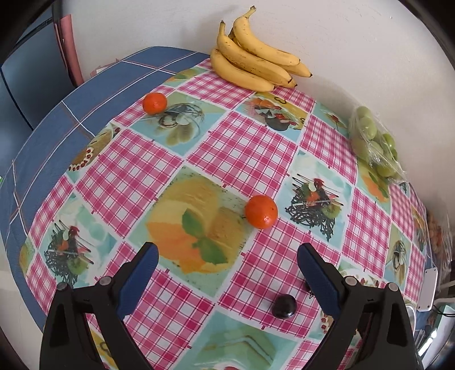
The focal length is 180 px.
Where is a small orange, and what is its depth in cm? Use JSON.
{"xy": [261, 210], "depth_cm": 17.4}
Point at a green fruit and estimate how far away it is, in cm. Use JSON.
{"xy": [367, 126], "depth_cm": 23.1}
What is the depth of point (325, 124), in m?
0.30
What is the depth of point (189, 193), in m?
0.20
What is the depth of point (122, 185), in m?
0.20
